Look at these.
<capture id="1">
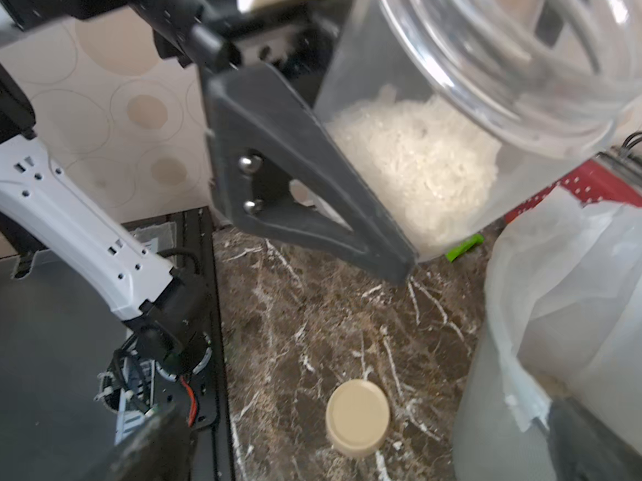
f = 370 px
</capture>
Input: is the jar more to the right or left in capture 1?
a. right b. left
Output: a
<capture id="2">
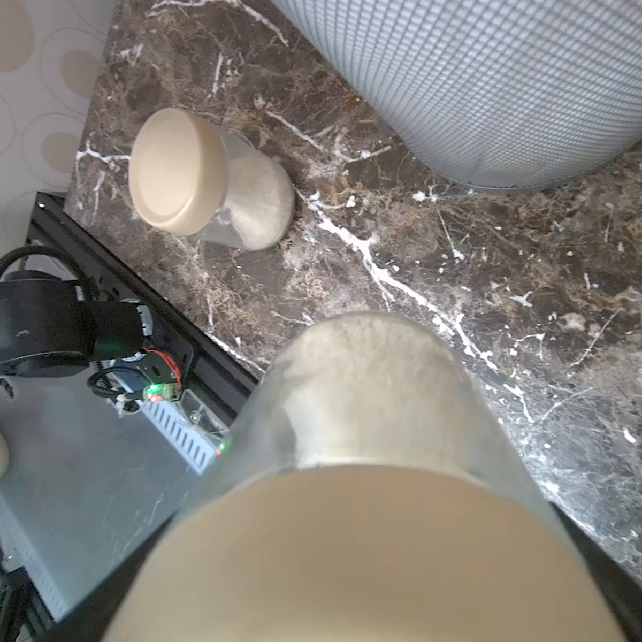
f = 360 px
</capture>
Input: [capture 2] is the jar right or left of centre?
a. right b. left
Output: b
